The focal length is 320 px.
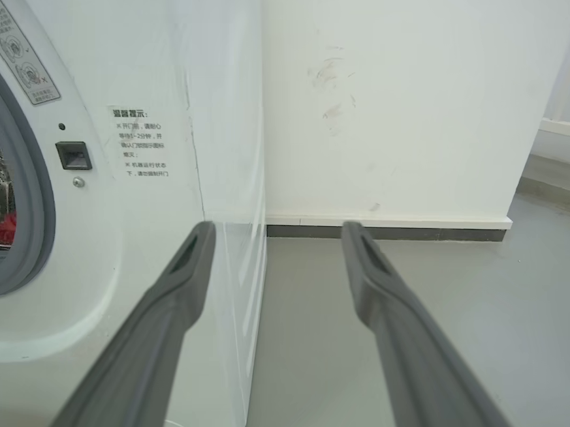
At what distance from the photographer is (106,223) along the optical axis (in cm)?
27.0

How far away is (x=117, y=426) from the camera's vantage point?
0.054 meters

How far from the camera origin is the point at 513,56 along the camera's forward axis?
2.376ft

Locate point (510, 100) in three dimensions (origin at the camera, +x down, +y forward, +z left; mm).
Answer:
(-269, 770, -533)

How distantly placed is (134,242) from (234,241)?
0.124 meters

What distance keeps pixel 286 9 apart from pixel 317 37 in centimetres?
8.9

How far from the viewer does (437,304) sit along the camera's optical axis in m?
0.762

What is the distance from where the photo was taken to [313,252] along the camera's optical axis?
92.2 centimetres

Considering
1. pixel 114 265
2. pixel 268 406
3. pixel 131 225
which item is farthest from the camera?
pixel 268 406

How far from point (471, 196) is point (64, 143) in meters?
0.946

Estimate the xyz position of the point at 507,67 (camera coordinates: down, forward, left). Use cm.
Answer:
(-33.3, 73.7, -50.6)

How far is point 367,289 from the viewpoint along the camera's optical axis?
8.8 centimetres

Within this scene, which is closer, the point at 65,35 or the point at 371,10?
the point at 65,35

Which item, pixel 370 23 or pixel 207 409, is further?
pixel 370 23

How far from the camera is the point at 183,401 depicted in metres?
0.384

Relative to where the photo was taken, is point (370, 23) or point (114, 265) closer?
point (114, 265)

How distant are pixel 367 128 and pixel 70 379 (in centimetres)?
76.5

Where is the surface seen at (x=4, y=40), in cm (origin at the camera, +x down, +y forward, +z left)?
(-11.5, 20.1, 18.6)

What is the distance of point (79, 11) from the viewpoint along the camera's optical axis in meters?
0.175

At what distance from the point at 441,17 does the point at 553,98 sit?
83.7 cm

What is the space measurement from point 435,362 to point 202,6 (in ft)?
0.803

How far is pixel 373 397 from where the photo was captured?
570 mm

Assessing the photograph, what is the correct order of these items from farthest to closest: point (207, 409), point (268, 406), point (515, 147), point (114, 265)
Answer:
point (515, 147)
point (268, 406)
point (207, 409)
point (114, 265)
